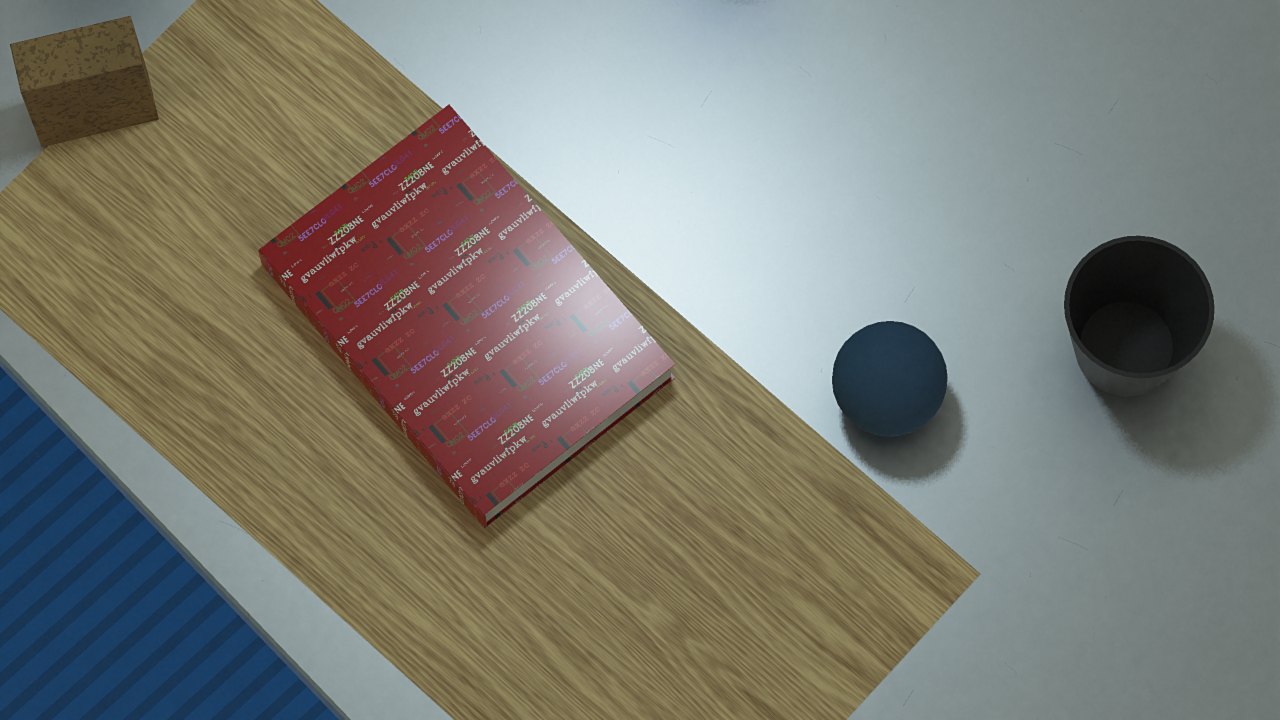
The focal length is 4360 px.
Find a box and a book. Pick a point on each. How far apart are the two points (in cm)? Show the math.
Box: pixel (84, 81), depth ≈ 252.1 cm
Book: pixel (467, 315), depth ≈ 253.7 cm
Offset in the image plane ≈ 25.9 cm
Depth offset = 253.7 − 252.1 = 1.6 cm
Distance = √(offset in the image plane² + depth offset²) = √(25.9² + 1.6²) = 25.9 cm
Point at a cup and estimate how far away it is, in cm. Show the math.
Pixel: (1137, 313)
Edge pixels: (1120, 238), (1160, 384)
Size in pixels = √((1160 − 1120)² + (384 − 238)²) = 151 px
Actual size ≈ 9.0 cm
Depth = focal length × actual size / size in pixels = 4360 × 9.0 / 151 = 259.9 cm
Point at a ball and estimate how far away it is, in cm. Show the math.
Pixel: (889, 378)
Edge pixels: (849, 338), (930, 419)
Size in pixels = √((930 − 849)² + (419 − 338)²) = 115 px
Actual size ≈ 6.5 cm
Depth = focal length × actual size / size in pixels = 4360 × 6.5 / 115 = 246.4 cm
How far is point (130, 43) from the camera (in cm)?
252.1
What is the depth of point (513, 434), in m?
2.515
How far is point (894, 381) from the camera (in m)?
2.485
